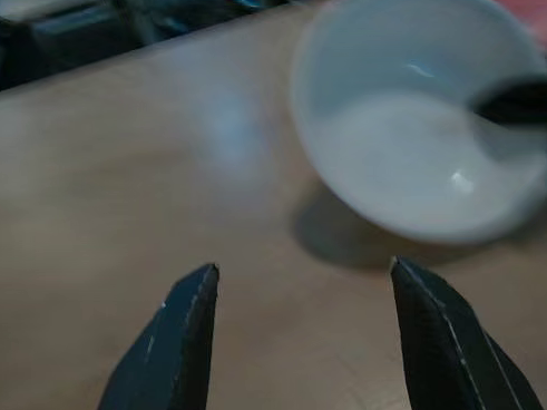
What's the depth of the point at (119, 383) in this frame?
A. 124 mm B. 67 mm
B

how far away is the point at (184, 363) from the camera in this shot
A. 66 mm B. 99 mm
A

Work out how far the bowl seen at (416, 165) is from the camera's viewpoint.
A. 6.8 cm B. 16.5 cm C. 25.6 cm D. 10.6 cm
C

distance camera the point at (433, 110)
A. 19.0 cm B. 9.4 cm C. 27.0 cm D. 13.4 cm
C

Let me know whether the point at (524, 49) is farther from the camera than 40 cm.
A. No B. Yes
A

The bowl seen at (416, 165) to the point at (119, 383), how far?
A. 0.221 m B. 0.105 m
A

